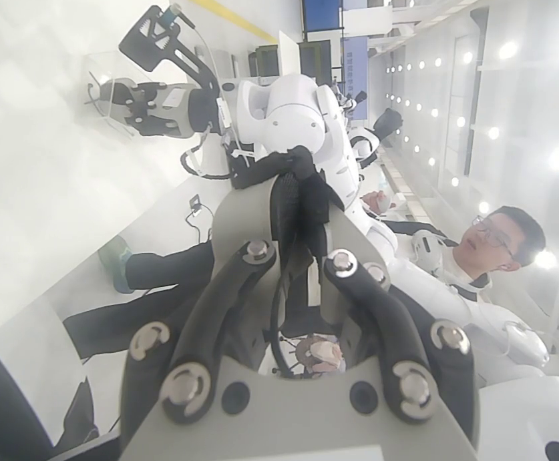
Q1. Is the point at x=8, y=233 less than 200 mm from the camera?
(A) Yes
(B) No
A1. (B) No

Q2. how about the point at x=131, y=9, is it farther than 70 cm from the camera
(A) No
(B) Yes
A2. (A) No

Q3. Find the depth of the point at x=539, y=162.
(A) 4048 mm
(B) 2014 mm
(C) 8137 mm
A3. (A) 4048 mm

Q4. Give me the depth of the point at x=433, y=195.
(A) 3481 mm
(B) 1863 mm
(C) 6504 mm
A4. (C) 6504 mm

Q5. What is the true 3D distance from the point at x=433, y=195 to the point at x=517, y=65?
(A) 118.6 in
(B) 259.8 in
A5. (A) 118.6 in

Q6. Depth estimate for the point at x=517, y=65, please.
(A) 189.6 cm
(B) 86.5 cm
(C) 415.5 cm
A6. (C) 415.5 cm

